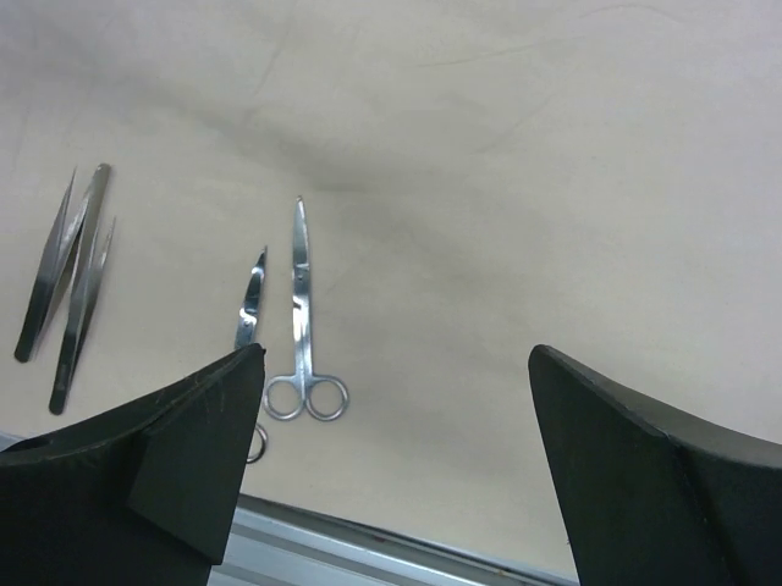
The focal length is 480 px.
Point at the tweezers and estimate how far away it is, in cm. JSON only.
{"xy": [75, 241], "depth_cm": 28.9}
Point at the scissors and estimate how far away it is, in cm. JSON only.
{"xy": [302, 379], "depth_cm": 29.3}
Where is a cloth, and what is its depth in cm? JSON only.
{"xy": [522, 176], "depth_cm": 27.5}
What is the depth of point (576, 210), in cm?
27.6
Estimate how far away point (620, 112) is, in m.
0.27
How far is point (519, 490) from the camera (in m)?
0.29
